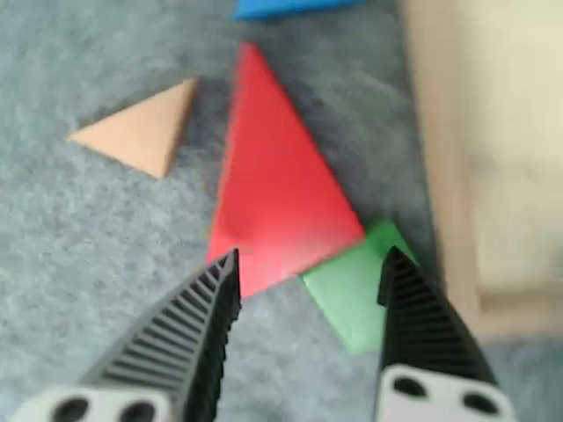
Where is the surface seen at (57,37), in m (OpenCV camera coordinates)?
(-0.072, -0.057, 0.133)

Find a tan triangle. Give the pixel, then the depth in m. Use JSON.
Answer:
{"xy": [141, 131], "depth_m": 0.128}

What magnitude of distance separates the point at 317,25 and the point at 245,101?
0.100ft

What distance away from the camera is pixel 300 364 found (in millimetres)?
154

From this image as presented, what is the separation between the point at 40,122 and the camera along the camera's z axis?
0.143 metres

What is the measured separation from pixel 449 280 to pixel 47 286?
0.494 feet

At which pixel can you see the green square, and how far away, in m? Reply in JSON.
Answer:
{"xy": [356, 287], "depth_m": 0.134}

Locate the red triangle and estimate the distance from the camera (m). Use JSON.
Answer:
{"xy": [274, 192], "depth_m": 0.130}

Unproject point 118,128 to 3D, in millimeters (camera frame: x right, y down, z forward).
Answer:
(-50, -25, 128)

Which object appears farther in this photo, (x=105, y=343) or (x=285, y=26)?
(x=105, y=343)

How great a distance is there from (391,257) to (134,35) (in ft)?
0.347

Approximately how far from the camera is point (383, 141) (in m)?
0.126

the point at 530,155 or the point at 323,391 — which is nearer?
the point at 530,155

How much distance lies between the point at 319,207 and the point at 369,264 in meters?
0.025

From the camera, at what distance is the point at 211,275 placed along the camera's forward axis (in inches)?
4.49

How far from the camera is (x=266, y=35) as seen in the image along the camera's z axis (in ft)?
0.401

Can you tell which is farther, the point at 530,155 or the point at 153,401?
the point at 530,155

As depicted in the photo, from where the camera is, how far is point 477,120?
0.373 feet

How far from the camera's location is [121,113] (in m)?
0.127

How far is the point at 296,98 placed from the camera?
0.418 feet
